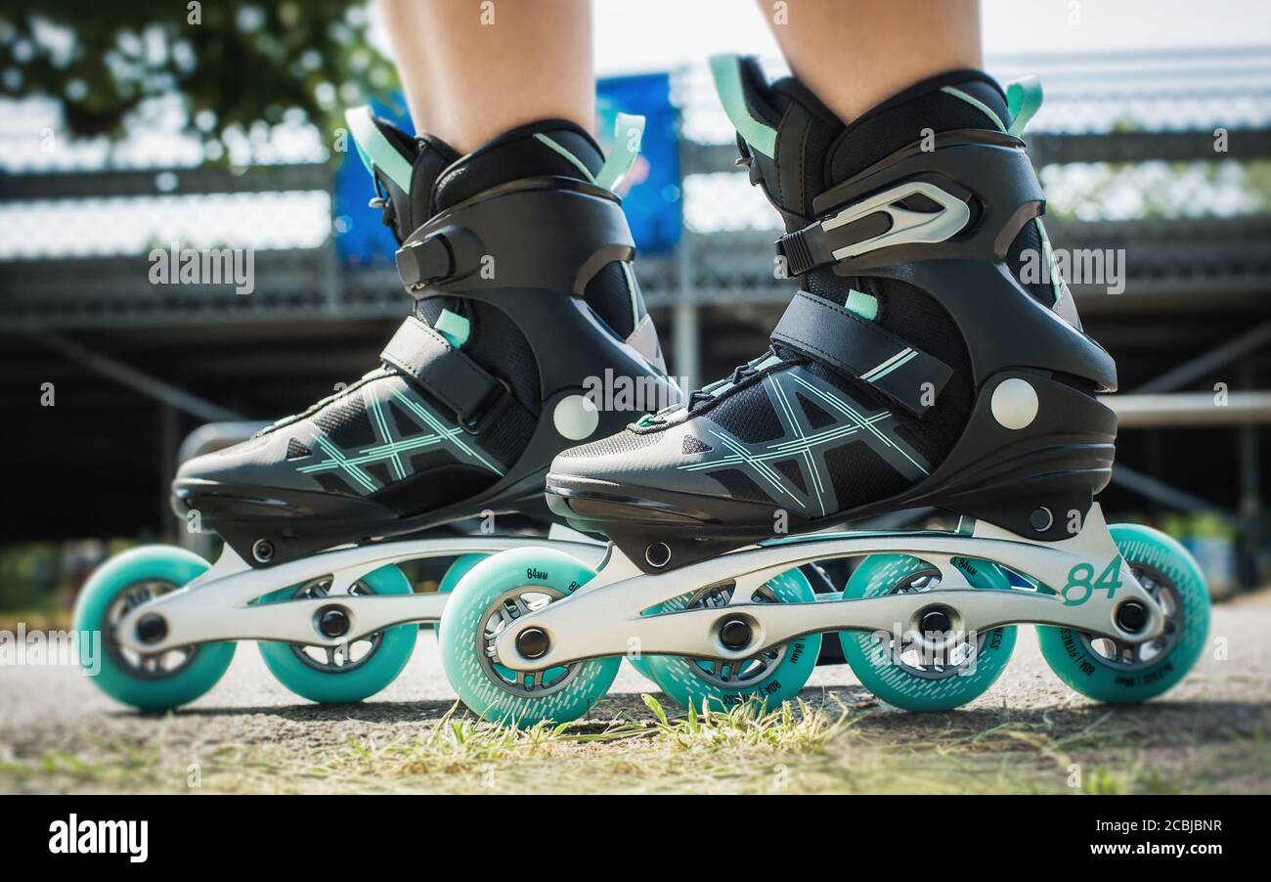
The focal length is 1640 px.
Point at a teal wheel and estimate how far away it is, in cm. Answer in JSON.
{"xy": [488, 620], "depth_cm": 79.1}
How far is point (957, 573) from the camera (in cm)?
79.0
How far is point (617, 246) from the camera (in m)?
0.935
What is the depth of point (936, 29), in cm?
78.8
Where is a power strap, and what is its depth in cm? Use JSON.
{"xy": [862, 351], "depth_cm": 80.1}
